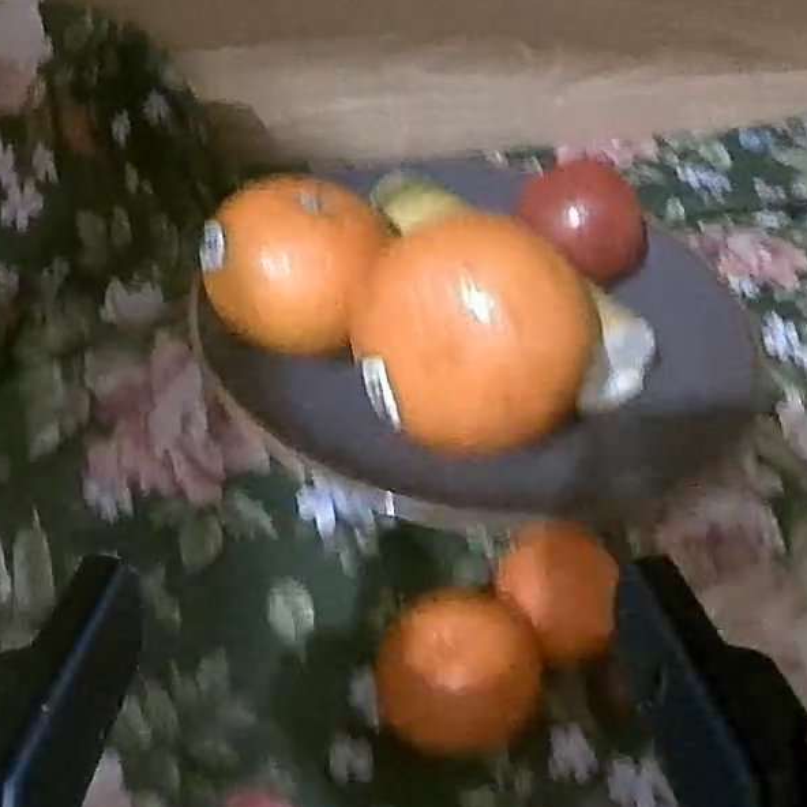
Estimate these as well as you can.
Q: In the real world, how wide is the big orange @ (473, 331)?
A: Approx. 2.4 in.
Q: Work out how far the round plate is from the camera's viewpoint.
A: Approx. 9.5 in.
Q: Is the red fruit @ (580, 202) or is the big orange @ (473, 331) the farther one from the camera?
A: The red fruit.
